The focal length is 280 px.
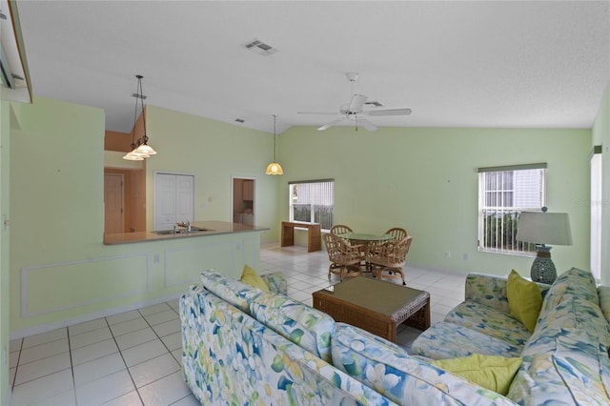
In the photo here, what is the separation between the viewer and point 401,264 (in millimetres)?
4484

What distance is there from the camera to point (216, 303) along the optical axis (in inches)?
65.2

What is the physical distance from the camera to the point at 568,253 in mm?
4168

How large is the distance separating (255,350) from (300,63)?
2826 mm

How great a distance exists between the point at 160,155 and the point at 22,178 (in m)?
3.83

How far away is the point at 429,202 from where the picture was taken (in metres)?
5.53

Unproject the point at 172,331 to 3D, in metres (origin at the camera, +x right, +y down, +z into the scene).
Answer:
(-1.38, 1.34, 2.92)

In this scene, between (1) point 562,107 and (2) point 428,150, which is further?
(2) point 428,150

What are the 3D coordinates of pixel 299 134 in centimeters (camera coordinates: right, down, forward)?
(-15, -197, 809)

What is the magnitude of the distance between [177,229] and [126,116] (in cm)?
373

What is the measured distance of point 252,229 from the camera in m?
4.53

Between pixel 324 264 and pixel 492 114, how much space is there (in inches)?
155

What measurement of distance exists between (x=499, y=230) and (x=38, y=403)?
597 centimetres

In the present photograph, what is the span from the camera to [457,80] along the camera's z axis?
9.42ft

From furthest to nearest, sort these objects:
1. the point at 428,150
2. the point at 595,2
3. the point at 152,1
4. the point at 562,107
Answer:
the point at 428,150 > the point at 562,107 > the point at 152,1 > the point at 595,2

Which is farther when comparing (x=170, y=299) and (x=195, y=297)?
(x=170, y=299)

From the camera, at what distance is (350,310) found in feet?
8.31

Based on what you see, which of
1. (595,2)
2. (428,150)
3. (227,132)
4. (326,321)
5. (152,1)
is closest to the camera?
(326,321)

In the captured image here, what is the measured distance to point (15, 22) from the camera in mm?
1011

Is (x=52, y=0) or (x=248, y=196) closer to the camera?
(x=52, y=0)

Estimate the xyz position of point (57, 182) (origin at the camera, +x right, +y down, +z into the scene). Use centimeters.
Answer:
(-257, -21, 291)

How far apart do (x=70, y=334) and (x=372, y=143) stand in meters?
5.92

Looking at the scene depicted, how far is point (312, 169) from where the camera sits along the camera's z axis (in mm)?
7793
